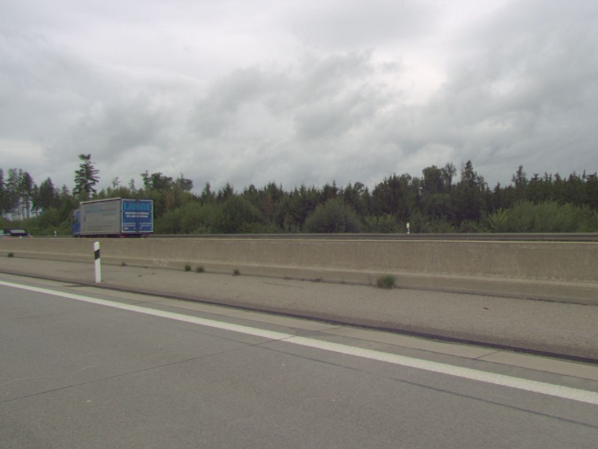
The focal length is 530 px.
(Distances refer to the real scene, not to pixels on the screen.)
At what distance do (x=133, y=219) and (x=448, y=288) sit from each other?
33.8 meters

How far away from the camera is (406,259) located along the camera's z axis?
32.6 feet

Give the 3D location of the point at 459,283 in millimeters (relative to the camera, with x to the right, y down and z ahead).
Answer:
(2808, 997, 8974)

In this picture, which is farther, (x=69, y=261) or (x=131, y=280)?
(x=69, y=261)

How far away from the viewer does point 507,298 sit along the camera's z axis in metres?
8.19

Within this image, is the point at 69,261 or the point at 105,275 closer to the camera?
the point at 105,275

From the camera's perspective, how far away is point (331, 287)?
10874 millimetres

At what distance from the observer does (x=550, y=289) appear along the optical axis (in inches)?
307

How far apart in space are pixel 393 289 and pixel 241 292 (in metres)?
3.43

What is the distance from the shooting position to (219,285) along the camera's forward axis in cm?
1266

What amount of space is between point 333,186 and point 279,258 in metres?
63.9

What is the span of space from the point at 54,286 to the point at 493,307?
1205cm

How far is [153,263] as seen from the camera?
16864 mm

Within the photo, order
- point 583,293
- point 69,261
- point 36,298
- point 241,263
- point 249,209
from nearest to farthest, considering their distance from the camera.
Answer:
point 583,293 < point 36,298 < point 241,263 < point 69,261 < point 249,209

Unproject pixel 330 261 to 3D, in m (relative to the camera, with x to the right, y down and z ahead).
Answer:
(0.71, 0.78, 11.42)

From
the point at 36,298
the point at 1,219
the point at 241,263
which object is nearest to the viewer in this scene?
the point at 36,298

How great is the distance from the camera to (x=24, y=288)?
49.3 ft

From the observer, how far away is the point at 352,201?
2975 inches

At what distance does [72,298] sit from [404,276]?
7479 mm

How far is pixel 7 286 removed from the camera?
616 inches

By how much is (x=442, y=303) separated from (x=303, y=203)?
72045mm

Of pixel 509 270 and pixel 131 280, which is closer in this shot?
pixel 509 270

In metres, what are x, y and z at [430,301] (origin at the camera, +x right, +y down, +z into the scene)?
(2.24, 1.27, 8.86)
